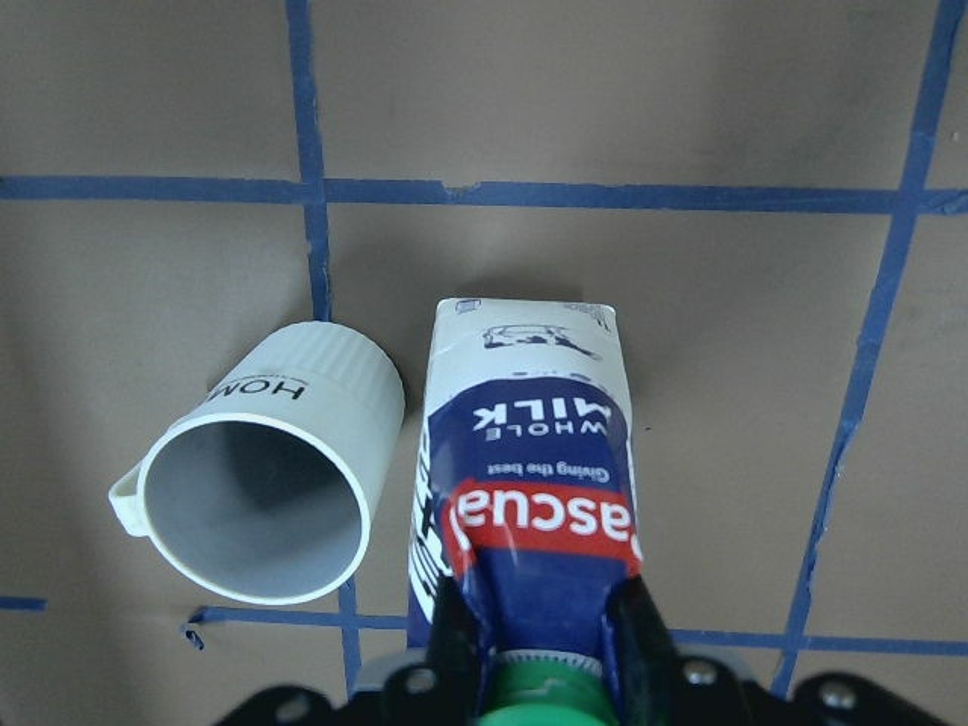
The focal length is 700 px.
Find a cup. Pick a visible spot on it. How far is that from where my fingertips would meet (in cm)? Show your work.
Where the fingertips would meet: pixel (538, 616), depth ≈ 16.0 cm
Cup: pixel (253, 495), depth ≈ 30.6 cm
Ahead = object depth - fingertip depth = 30.6 - 16.0 = 14.6 cm
Right of the fingertips ≈ -11.3 cm
Down from the fingertips ≈ 0.0 cm
Distance = √(ahead² + right² + down²) = √(14.6² + (-11.3)² + 0.0²) = 18.5 cm
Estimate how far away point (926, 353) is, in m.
0.307
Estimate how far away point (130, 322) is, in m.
0.322
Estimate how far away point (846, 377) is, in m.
0.314
